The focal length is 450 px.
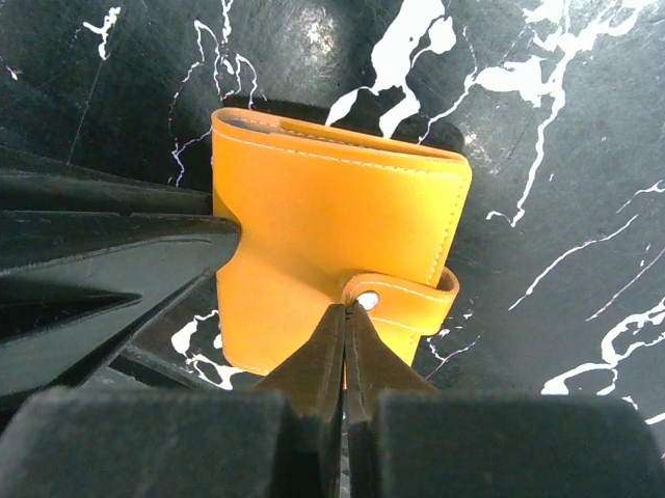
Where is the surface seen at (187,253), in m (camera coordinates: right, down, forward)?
(-0.041, 0.001, 0.131)

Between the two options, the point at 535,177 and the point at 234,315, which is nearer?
the point at 535,177

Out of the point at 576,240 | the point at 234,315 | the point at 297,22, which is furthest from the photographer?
the point at 234,315

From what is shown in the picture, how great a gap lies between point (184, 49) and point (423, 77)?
2.63 inches

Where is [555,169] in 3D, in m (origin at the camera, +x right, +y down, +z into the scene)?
(0.067, -0.024, 0.132)

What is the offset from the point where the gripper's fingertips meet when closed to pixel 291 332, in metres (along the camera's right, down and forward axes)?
(-0.020, 0.011, 0.020)

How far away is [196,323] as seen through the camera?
0.199m

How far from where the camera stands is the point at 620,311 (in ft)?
0.530

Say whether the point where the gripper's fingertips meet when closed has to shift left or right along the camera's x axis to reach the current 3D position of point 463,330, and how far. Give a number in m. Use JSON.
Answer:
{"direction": "right", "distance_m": 0.049}

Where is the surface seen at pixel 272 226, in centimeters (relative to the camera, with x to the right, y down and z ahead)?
(-1.9, -0.7, 14.3)

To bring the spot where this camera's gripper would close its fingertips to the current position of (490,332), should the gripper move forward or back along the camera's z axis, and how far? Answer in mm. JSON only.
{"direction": "forward", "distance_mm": 29}

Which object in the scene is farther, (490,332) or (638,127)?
(490,332)

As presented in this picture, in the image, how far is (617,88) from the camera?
4.58 inches

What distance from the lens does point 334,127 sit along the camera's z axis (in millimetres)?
135

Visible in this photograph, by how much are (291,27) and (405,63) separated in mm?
32

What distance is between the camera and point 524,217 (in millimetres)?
144

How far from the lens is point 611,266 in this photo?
15.0 centimetres

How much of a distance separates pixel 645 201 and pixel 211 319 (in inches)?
6.59

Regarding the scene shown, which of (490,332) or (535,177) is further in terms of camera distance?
(490,332)

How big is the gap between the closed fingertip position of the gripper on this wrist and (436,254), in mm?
36

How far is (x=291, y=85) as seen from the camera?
0.129 metres

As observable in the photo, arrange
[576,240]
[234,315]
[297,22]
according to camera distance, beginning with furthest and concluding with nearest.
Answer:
1. [234,315]
2. [576,240]
3. [297,22]

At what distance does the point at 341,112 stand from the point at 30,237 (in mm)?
84

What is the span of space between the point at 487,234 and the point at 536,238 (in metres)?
0.016

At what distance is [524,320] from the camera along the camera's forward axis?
0.171 metres

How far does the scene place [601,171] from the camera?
0.429 feet

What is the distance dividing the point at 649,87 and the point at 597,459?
12.2cm
